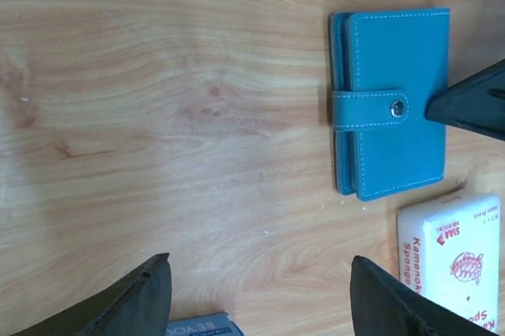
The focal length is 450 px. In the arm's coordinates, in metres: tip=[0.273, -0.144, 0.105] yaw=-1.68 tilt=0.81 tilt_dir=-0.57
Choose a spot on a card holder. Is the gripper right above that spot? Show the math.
Card holder: at (387, 44)
Spot straight below the gripper: (179, 211)
Gap right in the picture ≈ 0.112 m
Gap up in the picture ≈ 0.091 m
Picture right, in the arm's axes = (cos(yaw), sin(yaw)) = (cos(-1.68), sin(-1.68)) = (-0.109, -0.994)
Picture up, in the arm's axes = (-sin(yaw), cos(yaw)) = (0.994, -0.109)
Move = gap right · picture right + gap up · picture up = 0.112 · (-0.109, -0.994) + 0.091 · (0.994, -0.109) = (0.078, -0.121) m
New position = tip + move = (0.273, -0.144) + (0.078, -0.121) = (0.351, -0.265) m
Length of the move = √(0.078² + (-0.121)²) = 0.144 m
Lined up (within 0.02 m)? 0.144 ≥ 0.02, so no
